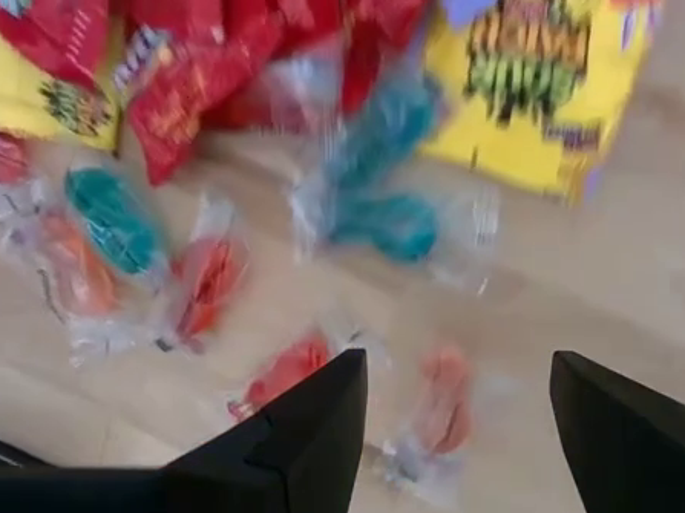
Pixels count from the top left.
Is the red packet at column 55, row 29 lost if only the left half of the frame is kept?
Answer: No.
Which side edge of the image, right or left, would the yellow packet at column 532, row 69 reach if pushed sideways along the longest route out?
Answer: Left.
If you stood behind the lens, would the yellow packet at column 532, row 69 be on your right compared to the red packet at column 55, row 29?
Answer: Yes.
